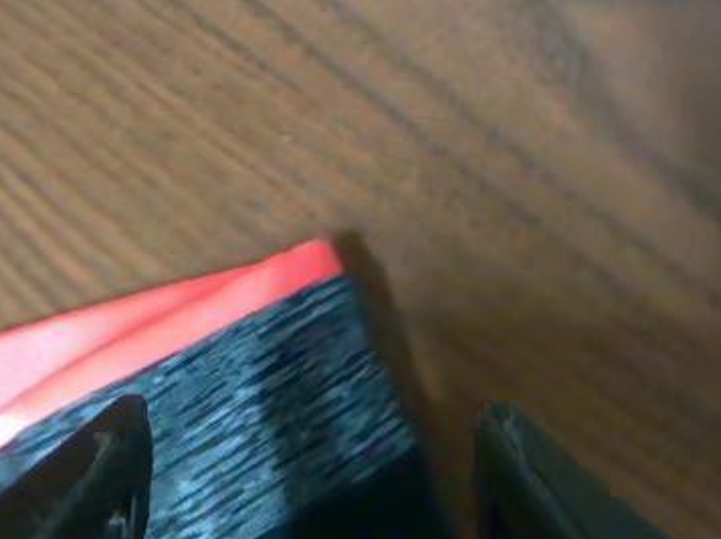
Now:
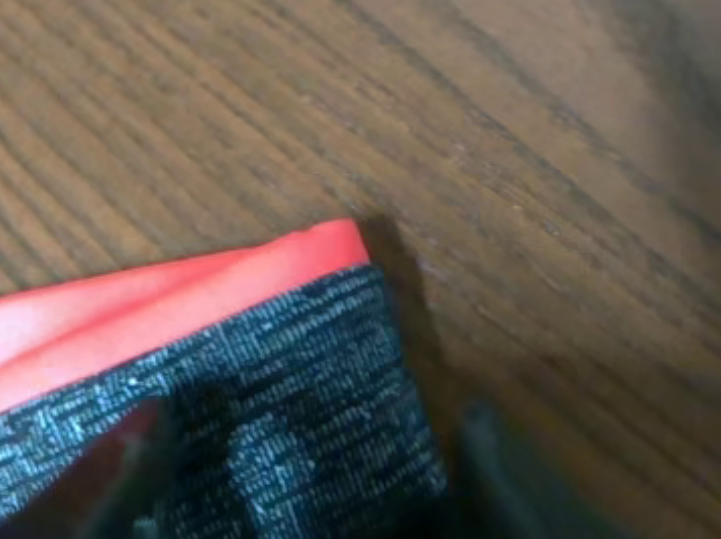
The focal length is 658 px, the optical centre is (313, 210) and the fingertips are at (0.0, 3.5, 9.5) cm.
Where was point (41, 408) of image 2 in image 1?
[87, 406]
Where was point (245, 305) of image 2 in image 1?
[243, 314]
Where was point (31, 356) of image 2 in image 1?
[75, 365]
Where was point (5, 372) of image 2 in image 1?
[55, 379]
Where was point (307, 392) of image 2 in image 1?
[298, 378]
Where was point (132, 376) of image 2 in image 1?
[157, 376]
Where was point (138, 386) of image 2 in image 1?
[162, 383]
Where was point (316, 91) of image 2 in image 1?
[294, 132]
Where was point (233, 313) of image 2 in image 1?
[234, 321]
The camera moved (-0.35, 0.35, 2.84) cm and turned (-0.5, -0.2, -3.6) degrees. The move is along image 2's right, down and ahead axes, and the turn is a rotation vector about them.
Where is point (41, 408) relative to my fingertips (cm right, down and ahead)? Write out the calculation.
Same point in image 1: (87, 406)
Lens distortion: small
Corrected for the turn = (87, 406) rotated by (0.5, 0.2, 3.6) degrees = (78, 385)
Shift in x = 78 - 41 = 37 px
Pixels from centre = 78 - 313 = -235 px
Depth = (focal length * move right - pixels from centre * move ahead) / shift = (658 * (-0.35) - (-235) * 2.84) / 37 = (-230.3 - (-667.4)) / 37 = 437.1 / 37 = 11.8 cm
Right of the camera = (x - centre x) * depth / focal length = (41 - 313) * 11.8 / 658 = -4.9 cm
Down from the camera = (y - centre y) * depth / focal length = (408 - 210) * 11.8 / 658 = 3.6 cm
From the fingertips = (right, down, depth) - fingertips = (-4.9, 3.6, 11.8) - (0.0, 3.5, 9.5) = (-4.9, 0.1, 2.3) cm
If I closed now, would that point be between the fingertips? no
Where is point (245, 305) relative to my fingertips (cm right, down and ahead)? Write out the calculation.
Same point in image 1: (243, 314)
Lens distortion: small
Corrected for the turn = (243, 314) rotated by (0.5, 0.2, 3.6) degrees = (239, 304)
Shift in x = 239 - 245 = -6 px, too small to triangulate
Depth ~ 11.0 cm
Right of the camera = (x - centre x) * depth / focal length = (245 - 313) * 11.0 / 658 = -1.1 cm
Down from the camera = (y - centre y) * depth / focal length = (305 - 210) * 11.0 / 658 = 1.6 cm
From the fingertips = (right, down, depth) - fingertips = (-1.1, 1.6, 11.0) - (0.0, 3.5, 9.5) = (-1.1, -1.9, 1.5) cm
If I closed now, would that point be between the fingertips? no
